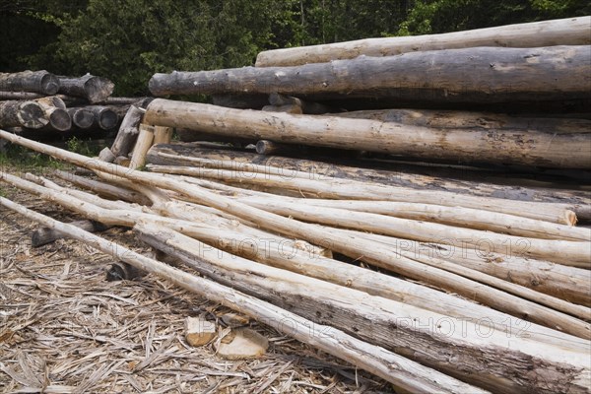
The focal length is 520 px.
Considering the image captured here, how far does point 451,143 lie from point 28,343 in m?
3.26

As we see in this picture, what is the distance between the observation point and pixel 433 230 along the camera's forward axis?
3.29 metres

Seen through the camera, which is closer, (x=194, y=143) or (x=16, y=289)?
(x=16, y=289)

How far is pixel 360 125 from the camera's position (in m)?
4.62

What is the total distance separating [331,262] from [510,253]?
104 centimetres

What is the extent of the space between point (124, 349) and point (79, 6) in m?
11.2

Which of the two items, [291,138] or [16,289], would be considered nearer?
[16,289]

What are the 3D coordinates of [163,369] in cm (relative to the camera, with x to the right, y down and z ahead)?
(-71, 93, 281)

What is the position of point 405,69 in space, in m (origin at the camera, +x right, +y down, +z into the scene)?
(0.87, -1.02, 4.15)

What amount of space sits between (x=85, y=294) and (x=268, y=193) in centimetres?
164

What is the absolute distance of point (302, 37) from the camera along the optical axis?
50.7 feet

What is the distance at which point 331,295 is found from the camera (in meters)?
2.82

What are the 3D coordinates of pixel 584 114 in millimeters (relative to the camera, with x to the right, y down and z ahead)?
(2159, -614, 3896)

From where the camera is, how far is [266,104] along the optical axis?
576 centimetres

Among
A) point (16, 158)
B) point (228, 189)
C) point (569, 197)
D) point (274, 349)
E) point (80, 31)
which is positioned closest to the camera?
point (274, 349)

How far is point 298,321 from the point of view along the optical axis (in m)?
2.71

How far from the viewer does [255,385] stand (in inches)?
105

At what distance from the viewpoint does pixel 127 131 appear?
24.0 feet

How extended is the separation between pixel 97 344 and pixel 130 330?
21cm

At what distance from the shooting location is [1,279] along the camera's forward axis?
4.09 metres

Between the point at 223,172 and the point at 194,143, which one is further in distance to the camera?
the point at 194,143

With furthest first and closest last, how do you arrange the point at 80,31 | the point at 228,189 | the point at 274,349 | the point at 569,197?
the point at 80,31 > the point at 228,189 > the point at 569,197 > the point at 274,349

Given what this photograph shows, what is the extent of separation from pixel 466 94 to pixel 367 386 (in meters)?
2.46
